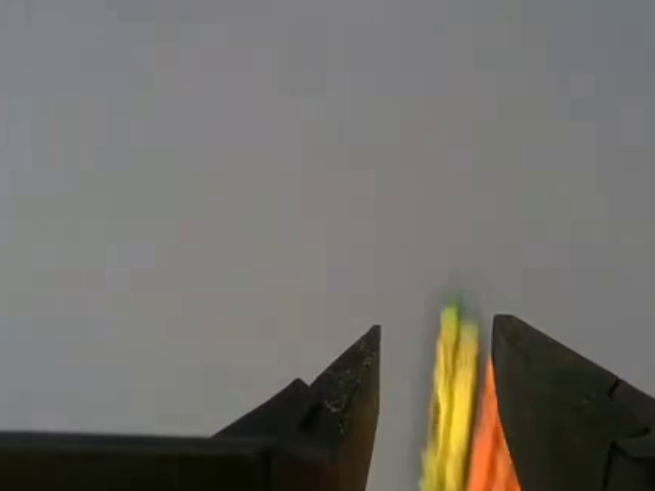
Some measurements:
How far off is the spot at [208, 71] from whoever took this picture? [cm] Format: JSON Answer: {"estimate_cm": 28.7}
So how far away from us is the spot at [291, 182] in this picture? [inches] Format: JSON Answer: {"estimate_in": 10.2}
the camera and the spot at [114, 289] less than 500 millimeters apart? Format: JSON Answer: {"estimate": true}
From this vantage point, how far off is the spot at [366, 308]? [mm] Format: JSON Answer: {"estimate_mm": 234}
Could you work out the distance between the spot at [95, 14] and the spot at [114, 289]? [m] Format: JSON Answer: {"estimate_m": 0.173}
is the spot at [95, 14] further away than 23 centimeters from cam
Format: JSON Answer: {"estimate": true}
